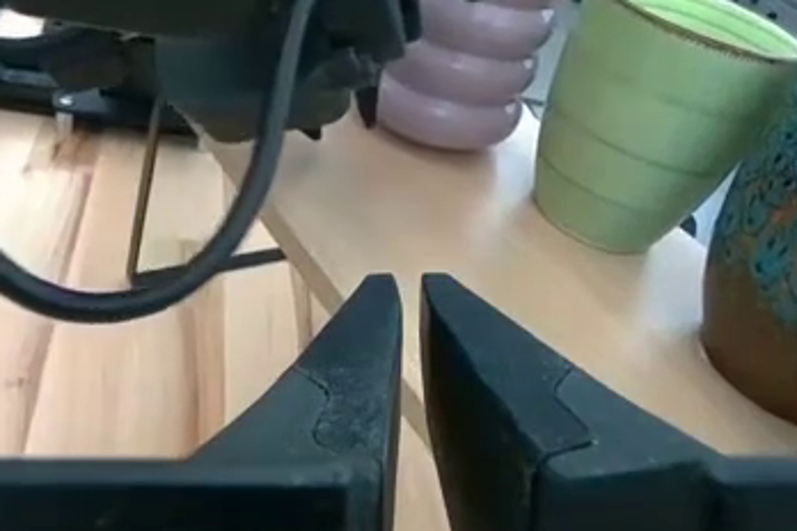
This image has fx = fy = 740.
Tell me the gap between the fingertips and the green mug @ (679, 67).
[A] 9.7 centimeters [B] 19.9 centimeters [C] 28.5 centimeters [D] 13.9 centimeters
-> B
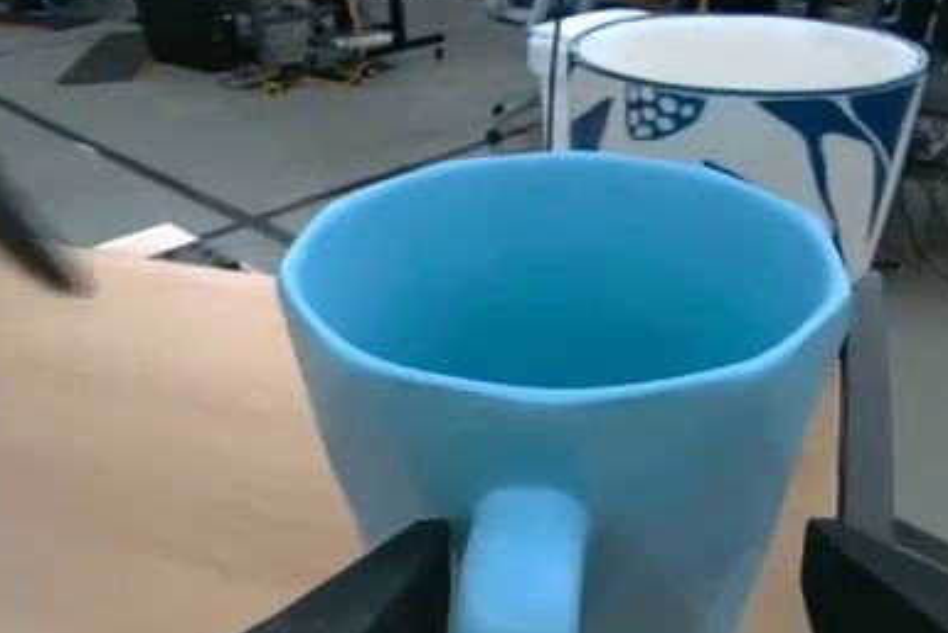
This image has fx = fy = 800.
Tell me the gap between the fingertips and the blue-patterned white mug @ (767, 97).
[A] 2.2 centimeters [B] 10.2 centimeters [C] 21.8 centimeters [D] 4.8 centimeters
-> B
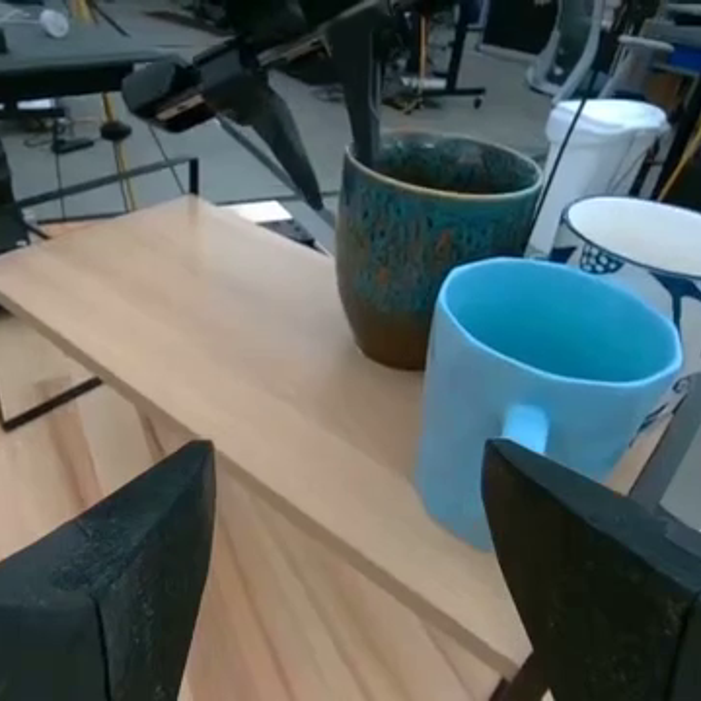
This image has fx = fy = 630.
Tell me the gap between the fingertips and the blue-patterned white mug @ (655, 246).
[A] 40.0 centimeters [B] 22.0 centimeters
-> B
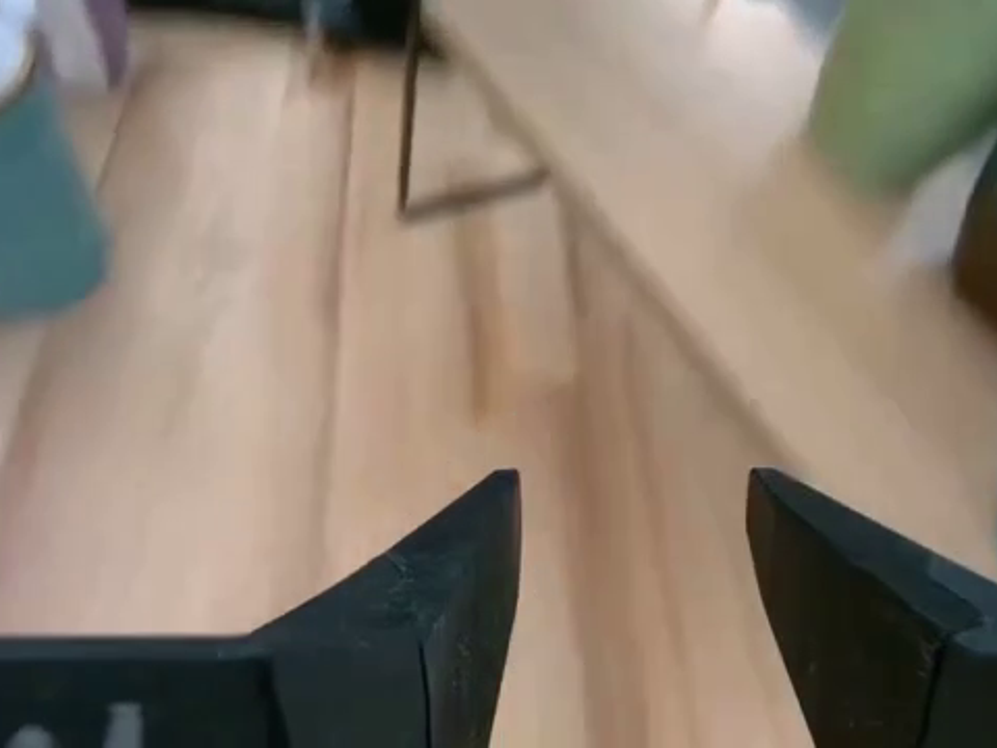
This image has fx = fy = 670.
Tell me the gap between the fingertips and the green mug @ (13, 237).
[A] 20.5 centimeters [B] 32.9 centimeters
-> B
